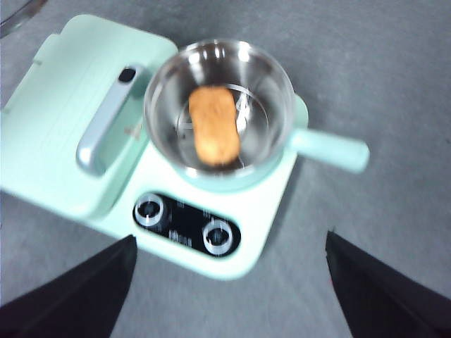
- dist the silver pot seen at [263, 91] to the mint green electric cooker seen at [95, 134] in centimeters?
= 19
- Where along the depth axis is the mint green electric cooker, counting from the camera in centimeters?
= 34
